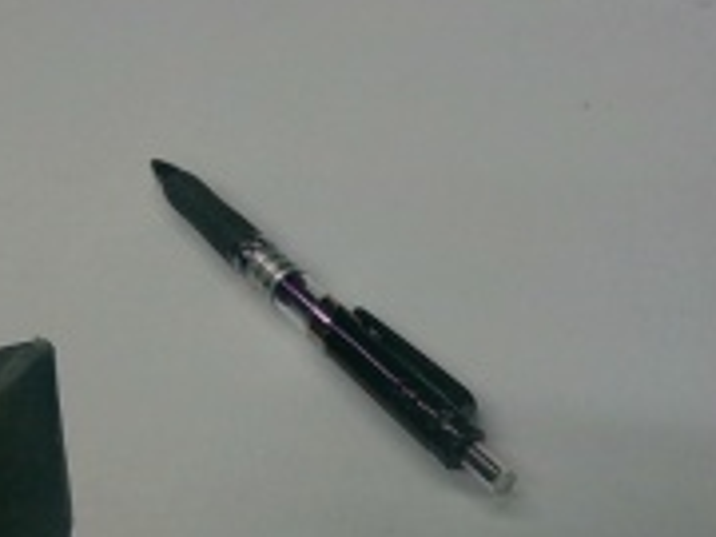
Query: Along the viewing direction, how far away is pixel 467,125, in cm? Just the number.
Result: 24.2
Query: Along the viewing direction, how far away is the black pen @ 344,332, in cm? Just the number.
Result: 19.6
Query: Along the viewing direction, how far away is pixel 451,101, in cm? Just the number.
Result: 25.1
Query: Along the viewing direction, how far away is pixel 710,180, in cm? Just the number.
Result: 20.7
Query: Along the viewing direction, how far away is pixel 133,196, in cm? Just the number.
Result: 26.3
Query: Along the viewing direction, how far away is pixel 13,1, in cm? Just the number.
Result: 36.8
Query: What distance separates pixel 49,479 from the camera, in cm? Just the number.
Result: 8.6
